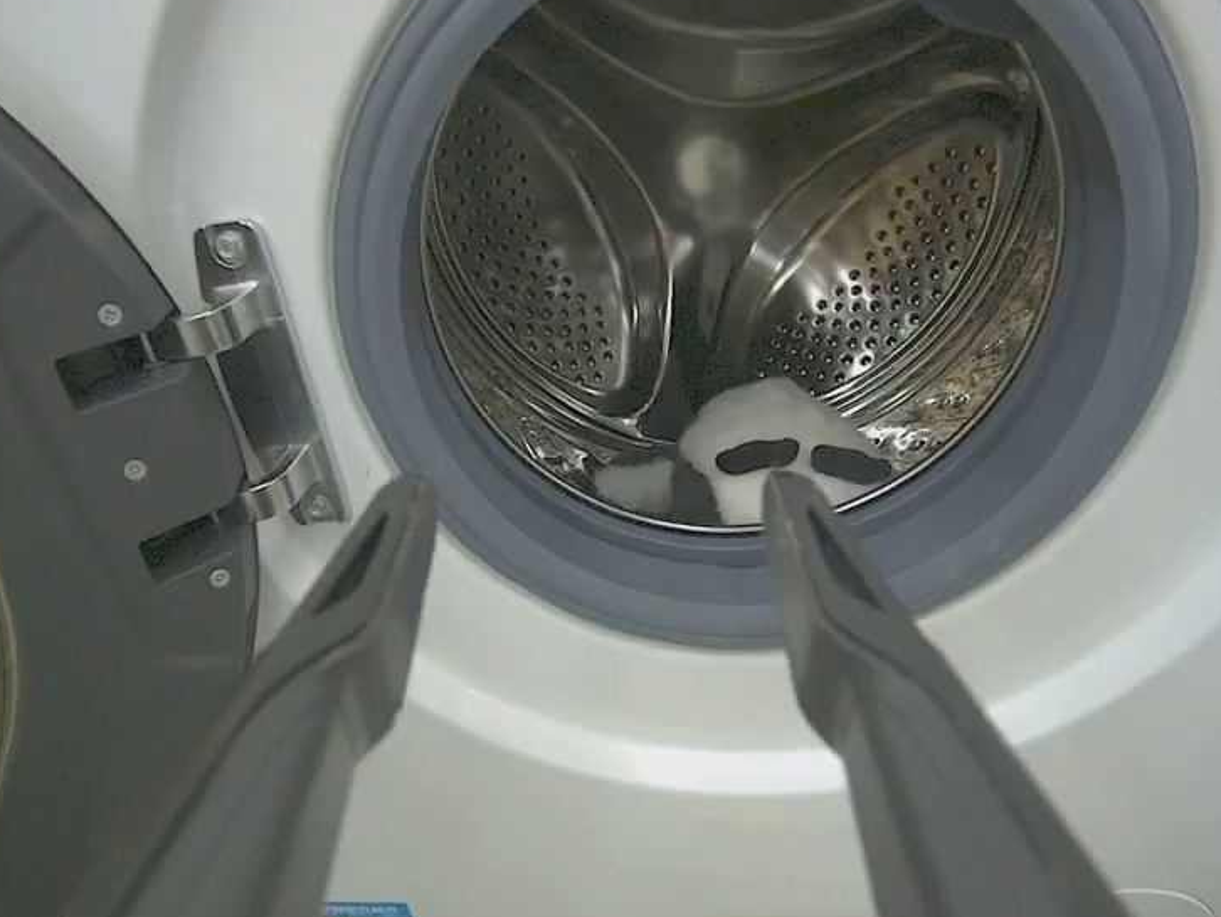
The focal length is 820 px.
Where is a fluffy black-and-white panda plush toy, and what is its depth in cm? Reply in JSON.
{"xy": [767, 431], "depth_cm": 52.0}
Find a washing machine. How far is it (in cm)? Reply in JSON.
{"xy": [296, 182], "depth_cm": 32.4}
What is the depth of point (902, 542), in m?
0.402
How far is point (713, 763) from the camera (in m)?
0.439
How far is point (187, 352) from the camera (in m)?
0.317
